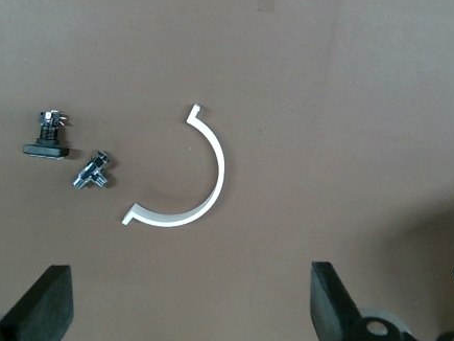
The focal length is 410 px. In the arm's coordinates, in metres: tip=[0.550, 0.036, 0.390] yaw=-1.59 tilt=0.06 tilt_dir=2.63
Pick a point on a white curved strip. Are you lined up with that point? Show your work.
White curved strip: at (209, 201)
Going straight down, the gripper lands at: (220, 124)
Gap right in the image ≈ -0.017 m
Gap up in the image ≈ -0.105 m
Image right, in the arm's axes = (cos(yaw), sin(yaw)) = (cos(-1.59), sin(-1.59)) = (-0.019, -1.000)
Image up, in the arm's axes = (-sin(yaw), cos(yaw)) = (1.000, -0.019)
Move = gap right * image right + gap up * image up = -0.017 * (-0.019, -1.000) + (-0.105) * (1.000, -0.019) = (-0.105, 0.019) m
Goal = tip + move = (0.550, 0.036) + (-0.105, 0.019) = (0.445, 0.055) m
Length of the move = sqrt((-0.105)^2 + 0.019^2) = 0.107 m
Lined up (within 0.02 m)? 0.107 >= 0.02, so no
